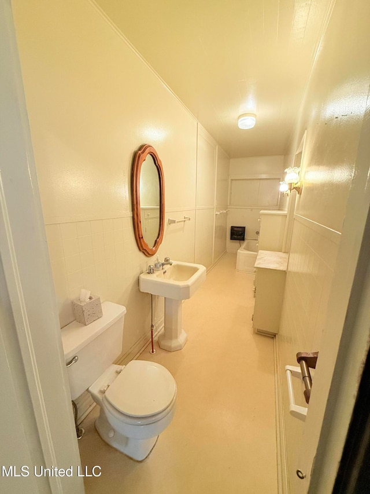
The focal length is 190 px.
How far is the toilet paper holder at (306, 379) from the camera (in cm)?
57.1
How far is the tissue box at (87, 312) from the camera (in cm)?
109.2
